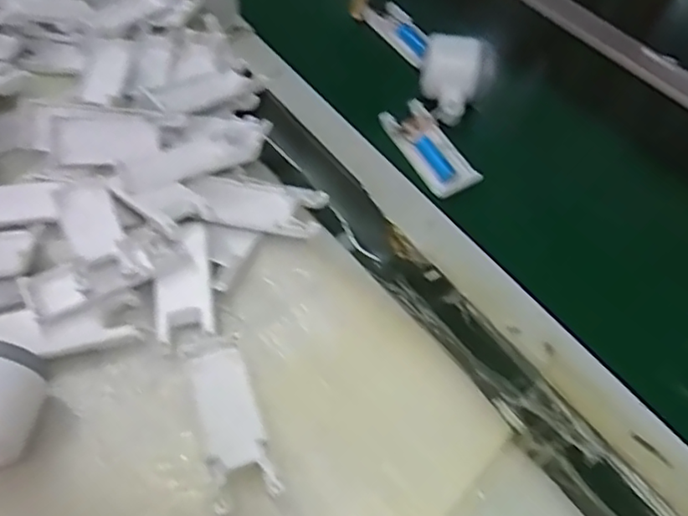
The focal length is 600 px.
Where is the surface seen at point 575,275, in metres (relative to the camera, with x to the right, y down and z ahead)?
(0.327, 0.024, 0.851)

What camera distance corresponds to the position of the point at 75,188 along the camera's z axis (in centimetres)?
44.8

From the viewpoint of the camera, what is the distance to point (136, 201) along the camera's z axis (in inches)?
17.33

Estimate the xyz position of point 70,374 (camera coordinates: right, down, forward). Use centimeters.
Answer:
(-17.2, 7.3, 37.9)

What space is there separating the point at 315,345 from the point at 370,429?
0.213 feet

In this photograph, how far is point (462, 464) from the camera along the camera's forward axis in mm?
357

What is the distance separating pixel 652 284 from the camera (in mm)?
830

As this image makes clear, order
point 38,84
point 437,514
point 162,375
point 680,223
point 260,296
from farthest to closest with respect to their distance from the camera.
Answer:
point 680,223 > point 38,84 > point 260,296 > point 162,375 > point 437,514

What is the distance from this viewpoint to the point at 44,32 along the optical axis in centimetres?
56.6

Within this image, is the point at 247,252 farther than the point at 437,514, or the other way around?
the point at 247,252

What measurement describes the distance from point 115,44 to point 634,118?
0.711 m

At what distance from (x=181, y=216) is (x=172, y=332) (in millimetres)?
86

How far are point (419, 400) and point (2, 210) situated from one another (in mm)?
329

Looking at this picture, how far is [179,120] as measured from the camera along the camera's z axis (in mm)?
487

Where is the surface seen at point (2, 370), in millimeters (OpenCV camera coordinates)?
(-193, 64, 340)

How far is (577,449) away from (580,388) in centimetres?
4.2

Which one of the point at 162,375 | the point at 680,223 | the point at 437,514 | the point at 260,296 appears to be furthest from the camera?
the point at 680,223

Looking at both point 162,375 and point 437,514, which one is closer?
point 437,514

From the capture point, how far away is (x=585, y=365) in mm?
412

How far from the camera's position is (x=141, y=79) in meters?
0.533

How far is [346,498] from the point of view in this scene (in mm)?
341

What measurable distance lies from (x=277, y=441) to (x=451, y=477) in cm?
10.4

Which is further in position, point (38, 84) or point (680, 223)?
point (680, 223)
